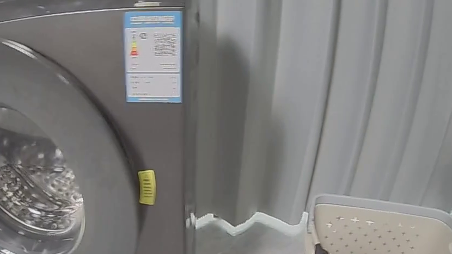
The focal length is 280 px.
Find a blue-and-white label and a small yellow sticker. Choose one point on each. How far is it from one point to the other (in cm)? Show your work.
Blue-and-white label: pixel (152, 34), depth ≈ 31.5 cm
Small yellow sticker: pixel (145, 173), depth ≈ 39.0 cm
Gap across the image ≈ 16.8 cm
Depth gap = 39.0 − 31.5 = 7.5 cm
Total distance = √(gap across the image² + depth gap²) = √(16.8² + 7.5²) = 18.4 cm
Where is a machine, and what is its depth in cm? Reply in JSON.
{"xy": [36, 55], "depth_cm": 29.3}
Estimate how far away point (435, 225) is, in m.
0.57
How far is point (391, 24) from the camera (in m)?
0.83
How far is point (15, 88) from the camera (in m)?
0.32
